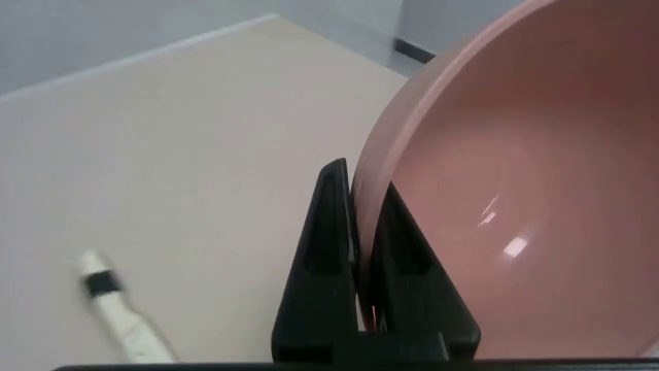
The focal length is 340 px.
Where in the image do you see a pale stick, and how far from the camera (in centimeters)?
[115, 306], 27.4 centimeters

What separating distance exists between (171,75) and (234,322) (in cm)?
38.0

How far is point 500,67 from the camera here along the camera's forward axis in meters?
0.110

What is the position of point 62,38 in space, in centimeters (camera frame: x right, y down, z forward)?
(-35.3, -20.0, 44.6)

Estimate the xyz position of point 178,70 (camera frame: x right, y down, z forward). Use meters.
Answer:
(-0.224, -0.178, 0.507)

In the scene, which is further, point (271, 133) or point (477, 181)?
point (271, 133)

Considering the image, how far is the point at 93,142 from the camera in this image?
0.391 meters

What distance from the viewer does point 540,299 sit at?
0.144 meters

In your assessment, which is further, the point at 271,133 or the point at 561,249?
the point at 271,133

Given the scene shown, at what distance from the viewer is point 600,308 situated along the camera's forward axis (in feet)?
0.451

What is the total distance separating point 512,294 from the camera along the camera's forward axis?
14.6 cm

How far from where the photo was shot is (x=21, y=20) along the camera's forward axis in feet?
1.340

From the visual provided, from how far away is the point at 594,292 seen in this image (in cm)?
14.0

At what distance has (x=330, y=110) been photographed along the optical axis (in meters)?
0.506

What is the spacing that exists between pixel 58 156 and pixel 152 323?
0.232 m

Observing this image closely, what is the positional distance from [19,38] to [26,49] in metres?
0.014

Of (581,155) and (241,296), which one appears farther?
(241,296)

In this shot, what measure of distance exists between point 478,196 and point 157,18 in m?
0.576
